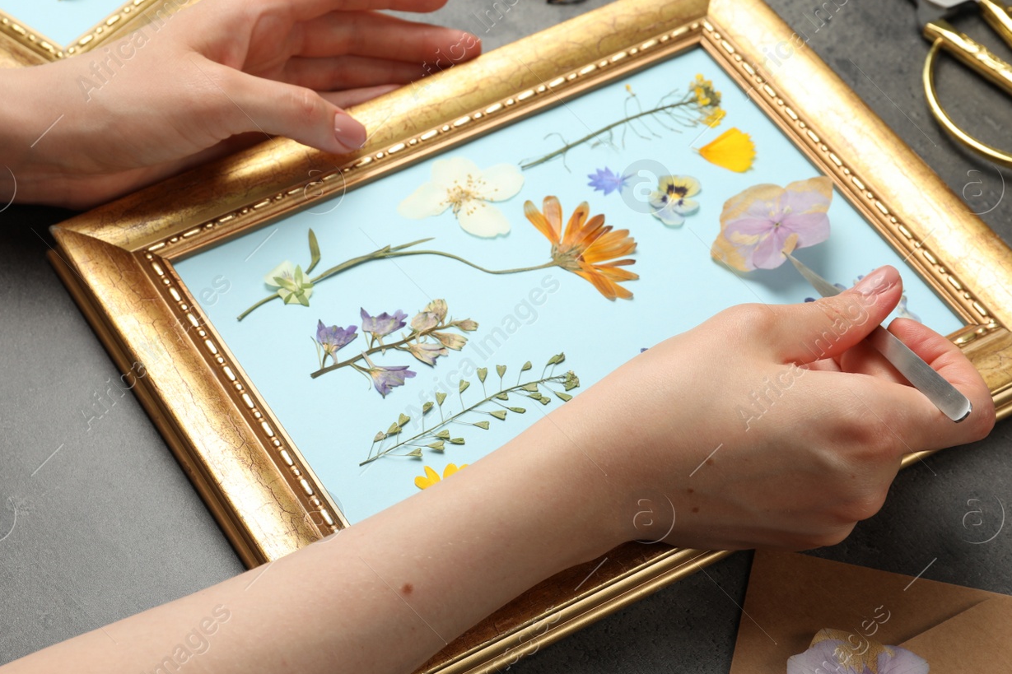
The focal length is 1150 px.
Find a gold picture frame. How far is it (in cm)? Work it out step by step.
Location: (464, 113)
Edge pixels: (117, 358), (947, 192)
Apparent size = √((947 - 117)² + (358 - 192)²) = 846 px
Real size ≈ 24.0 cm
Distance from the camera = focal length × real size / apparent size = 1150 × 24.0 / 846 = 32.6 cm
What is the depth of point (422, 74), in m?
0.358
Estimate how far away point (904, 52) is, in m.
0.377
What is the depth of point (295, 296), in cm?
32.1
